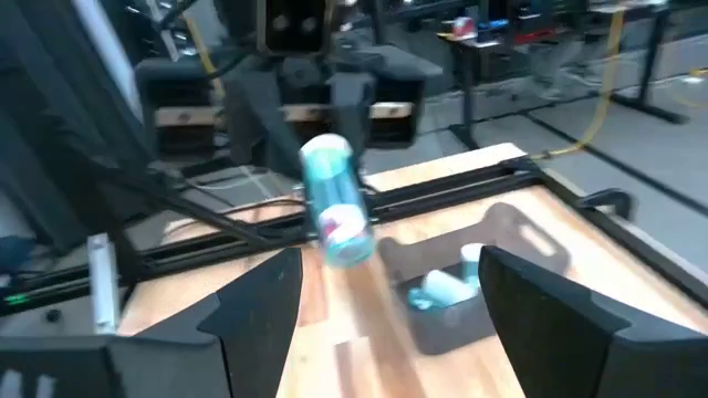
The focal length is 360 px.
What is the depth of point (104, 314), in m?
0.52
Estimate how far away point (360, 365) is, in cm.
40.2
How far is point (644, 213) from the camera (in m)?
1.73
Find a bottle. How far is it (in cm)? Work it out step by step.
Position in the image: (333, 194)
Edges: (309, 207), (361, 194)
Size in the image = √((361 − 309)² + (207 − 194)²) = 54 px
Real size ≈ 2.5 cm
Distance from the camera = focal length × real size / size in the image = 360 × 2.5 / 54 = 16.7 cm
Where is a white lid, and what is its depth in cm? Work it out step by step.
Position in the image: (328, 142)
Edges: (302, 146), (348, 144)
Size in the image = √((348 − 302)² + (146 − 144)²) = 46 px
Real size ≈ 2.3 cm
Distance from the camera = focal length × real size / size in the image = 360 × 2.3 / 46 = 18.0 cm
